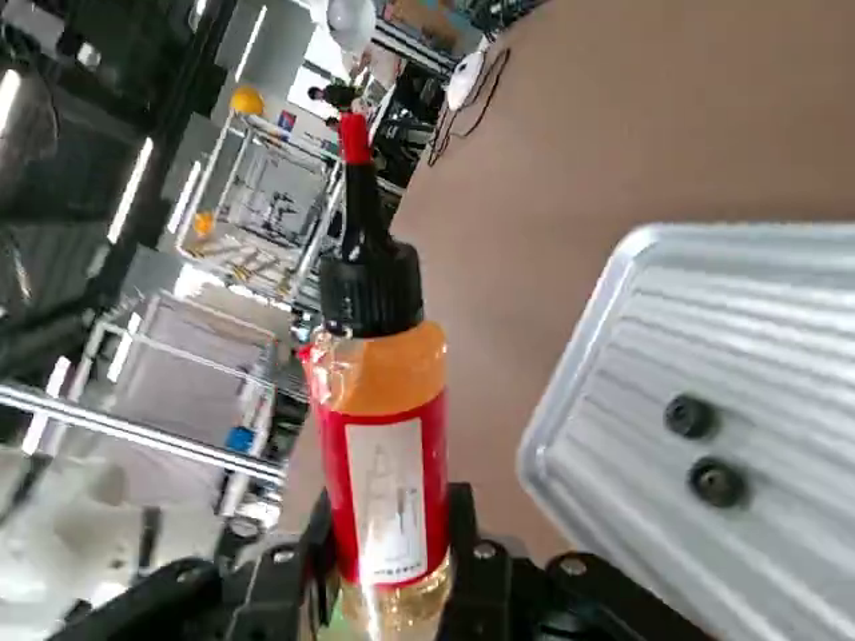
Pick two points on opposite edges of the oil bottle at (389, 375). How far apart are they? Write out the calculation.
Actual size ≈ 2.9 cm
Edges: (309, 378), (444, 374)
Size in the image = √((444 − 309)² + (378 − 374)²) = 135 px
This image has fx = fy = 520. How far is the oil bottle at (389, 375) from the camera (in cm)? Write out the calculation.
Distance = focal length × actual size / size in the image = 520 × 2.9 / 135 = 11.2 cm
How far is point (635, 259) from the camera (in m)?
0.36
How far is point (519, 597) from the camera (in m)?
0.10
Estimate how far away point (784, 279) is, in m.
0.25
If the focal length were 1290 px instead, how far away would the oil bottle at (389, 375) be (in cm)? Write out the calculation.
Distance = focal length × actual size / size in the image = 1290 × 2.9 / 135 = 27.7 cm
